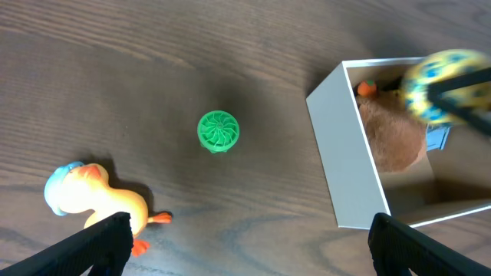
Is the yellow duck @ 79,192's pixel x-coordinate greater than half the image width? No
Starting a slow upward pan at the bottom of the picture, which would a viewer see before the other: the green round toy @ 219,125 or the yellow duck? The yellow duck
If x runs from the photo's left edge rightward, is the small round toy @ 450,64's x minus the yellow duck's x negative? No
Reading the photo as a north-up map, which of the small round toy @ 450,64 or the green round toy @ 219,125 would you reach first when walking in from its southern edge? The green round toy
